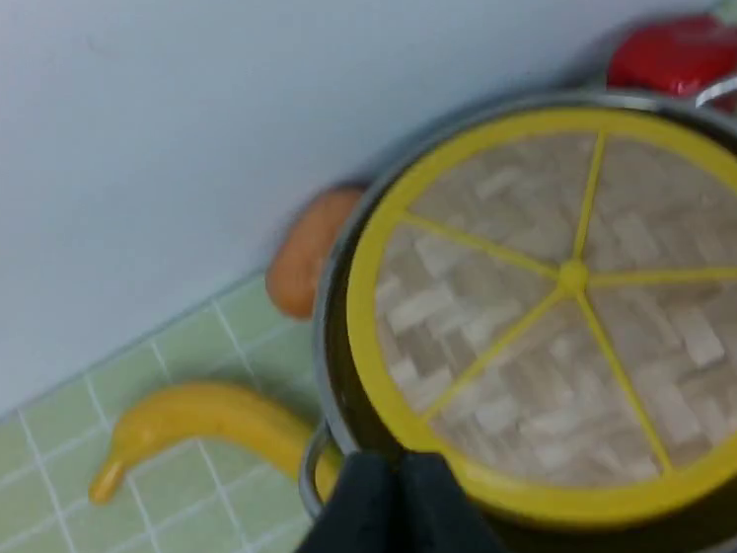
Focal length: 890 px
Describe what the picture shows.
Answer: A yellow-rimmed woven disc sits in a round metal container on a green tiled surface, with a banana and other rounded objects around it against a pale wall.
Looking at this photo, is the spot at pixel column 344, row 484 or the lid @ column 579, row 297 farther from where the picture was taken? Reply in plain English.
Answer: The lid @ column 579, row 297 is further away.
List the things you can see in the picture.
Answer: A banana, a brownish-orange rounded object, a shiny red object, a round metal container with a handle, a yellow-rimmed woven disc, a green tiled surface and a dark gripper tip.
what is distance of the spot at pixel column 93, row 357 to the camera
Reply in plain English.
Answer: The camera is 0.550 metres from the spot at pixel column 93, row 357.
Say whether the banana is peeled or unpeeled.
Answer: Unpeeled
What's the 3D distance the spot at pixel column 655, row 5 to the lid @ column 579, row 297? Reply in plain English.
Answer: It's about 0.235 metres.
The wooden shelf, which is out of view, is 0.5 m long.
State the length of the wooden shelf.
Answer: 0.5 m
